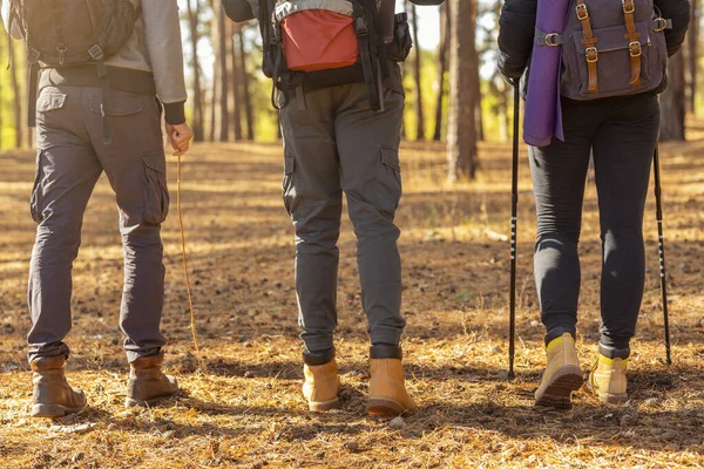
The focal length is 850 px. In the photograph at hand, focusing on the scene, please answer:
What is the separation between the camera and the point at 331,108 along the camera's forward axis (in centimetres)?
395

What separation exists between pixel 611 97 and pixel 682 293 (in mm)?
3189

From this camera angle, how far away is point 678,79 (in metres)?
17.0

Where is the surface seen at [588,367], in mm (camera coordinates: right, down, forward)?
(1275, 718, 4562)

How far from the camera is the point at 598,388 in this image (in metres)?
4.03

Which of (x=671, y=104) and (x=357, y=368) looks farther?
(x=671, y=104)

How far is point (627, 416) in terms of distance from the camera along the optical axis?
3.67 metres

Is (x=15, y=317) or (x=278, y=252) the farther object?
(x=278, y=252)

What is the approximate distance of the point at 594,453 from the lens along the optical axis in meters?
3.25

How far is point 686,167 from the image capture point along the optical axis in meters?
15.3

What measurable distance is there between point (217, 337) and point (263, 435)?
2.24 metres

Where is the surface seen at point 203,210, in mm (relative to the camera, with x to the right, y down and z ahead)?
(-2669, -432, 15211)

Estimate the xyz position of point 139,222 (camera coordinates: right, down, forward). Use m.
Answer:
(-1.03, -0.06, 4.09)

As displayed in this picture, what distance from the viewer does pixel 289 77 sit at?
387 cm

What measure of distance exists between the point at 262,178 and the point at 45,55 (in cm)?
1589

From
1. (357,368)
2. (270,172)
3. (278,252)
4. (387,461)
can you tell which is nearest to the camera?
(387,461)

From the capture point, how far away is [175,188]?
1848 centimetres

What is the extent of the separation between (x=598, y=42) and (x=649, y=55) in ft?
0.75

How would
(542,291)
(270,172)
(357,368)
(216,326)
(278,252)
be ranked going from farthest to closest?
(270,172), (278,252), (216,326), (357,368), (542,291)

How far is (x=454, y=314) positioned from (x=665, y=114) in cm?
1351

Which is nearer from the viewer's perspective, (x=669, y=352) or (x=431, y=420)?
(x=431, y=420)

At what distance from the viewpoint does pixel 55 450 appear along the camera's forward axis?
3551 mm

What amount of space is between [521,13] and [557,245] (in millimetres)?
1086
